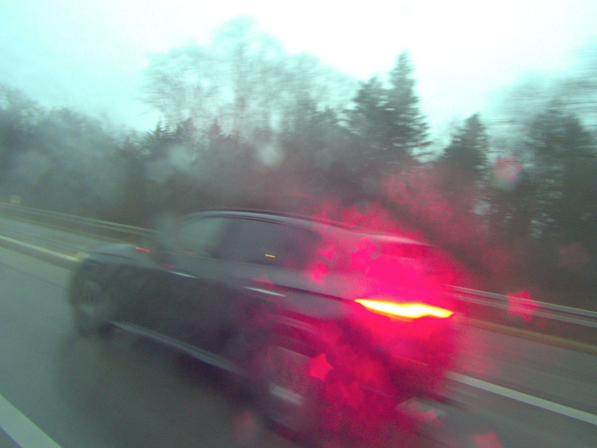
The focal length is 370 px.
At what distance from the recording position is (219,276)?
3.23m

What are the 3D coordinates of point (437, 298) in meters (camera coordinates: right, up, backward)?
(0.90, -0.47, -2.32)

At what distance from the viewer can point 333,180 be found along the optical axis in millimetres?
66154

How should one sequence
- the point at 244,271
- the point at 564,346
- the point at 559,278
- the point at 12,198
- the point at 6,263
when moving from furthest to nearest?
the point at 12,198, the point at 559,278, the point at 6,263, the point at 564,346, the point at 244,271

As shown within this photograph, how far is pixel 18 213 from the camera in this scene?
76.8ft

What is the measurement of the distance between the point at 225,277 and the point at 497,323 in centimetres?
1150

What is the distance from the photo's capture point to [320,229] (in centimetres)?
297

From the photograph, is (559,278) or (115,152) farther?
(115,152)

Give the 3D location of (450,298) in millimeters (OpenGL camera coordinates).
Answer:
(962, -455, -2259)

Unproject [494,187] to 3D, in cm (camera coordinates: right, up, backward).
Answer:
(758, 136, -1384)

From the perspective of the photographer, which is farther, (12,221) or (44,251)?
(12,221)

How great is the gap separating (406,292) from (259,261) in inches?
62.1

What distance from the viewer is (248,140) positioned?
20.0 m

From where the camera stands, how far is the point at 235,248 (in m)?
3.34

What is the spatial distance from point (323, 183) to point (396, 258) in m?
34.8

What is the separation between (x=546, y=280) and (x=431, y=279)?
39.8ft

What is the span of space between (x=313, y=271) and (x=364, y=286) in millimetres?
759

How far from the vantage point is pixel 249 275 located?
3.27 meters

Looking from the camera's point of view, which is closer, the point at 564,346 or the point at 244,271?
the point at 244,271

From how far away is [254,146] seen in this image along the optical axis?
68.2ft

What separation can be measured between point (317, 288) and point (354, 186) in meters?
65.4

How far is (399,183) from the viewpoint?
115 ft

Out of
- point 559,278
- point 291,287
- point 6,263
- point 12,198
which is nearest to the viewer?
point 291,287
